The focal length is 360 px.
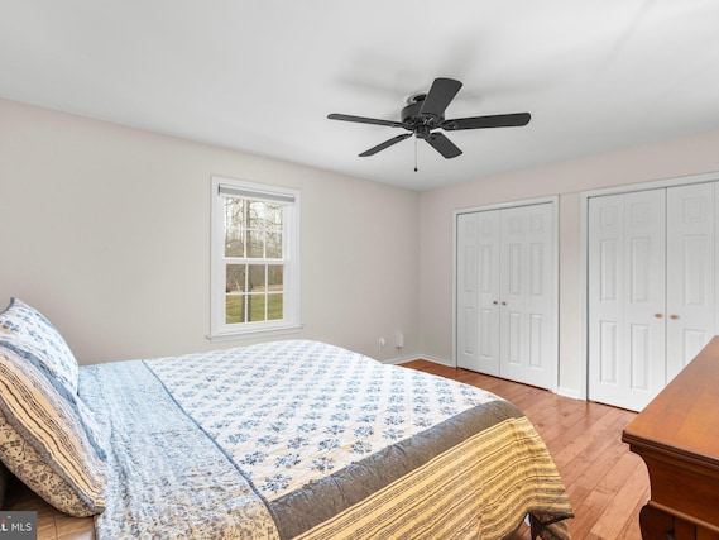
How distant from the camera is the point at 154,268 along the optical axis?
116 inches

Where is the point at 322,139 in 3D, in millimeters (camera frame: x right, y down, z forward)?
(-321, -1135, 3105)

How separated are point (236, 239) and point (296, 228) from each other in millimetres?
633

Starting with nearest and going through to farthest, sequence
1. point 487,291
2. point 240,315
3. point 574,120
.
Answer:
point 574,120 < point 240,315 < point 487,291

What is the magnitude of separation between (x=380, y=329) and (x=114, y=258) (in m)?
3.01

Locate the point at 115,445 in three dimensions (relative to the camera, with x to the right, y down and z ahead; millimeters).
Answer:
(-841, 606, 1214)

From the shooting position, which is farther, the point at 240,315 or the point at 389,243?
the point at 389,243

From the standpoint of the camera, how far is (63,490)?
34.1 inches

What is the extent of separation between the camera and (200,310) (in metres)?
3.19

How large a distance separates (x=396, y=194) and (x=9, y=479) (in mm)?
4445

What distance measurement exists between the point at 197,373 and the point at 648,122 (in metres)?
3.69

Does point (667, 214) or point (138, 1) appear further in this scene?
point (667, 214)

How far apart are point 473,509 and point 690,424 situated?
768 millimetres

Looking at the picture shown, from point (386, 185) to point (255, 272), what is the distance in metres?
2.11

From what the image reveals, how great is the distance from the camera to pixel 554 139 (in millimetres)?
3132

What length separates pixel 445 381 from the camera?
197 centimetres

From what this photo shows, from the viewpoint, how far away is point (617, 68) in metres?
2.05

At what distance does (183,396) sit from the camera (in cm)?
171

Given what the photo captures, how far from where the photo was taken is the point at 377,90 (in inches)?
88.8

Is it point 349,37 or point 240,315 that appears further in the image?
point 240,315

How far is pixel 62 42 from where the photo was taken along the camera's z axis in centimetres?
178

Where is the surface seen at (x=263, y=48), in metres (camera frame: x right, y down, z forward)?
(-0.50, -1.16, 1.86)

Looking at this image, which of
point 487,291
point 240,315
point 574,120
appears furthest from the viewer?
point 487,291
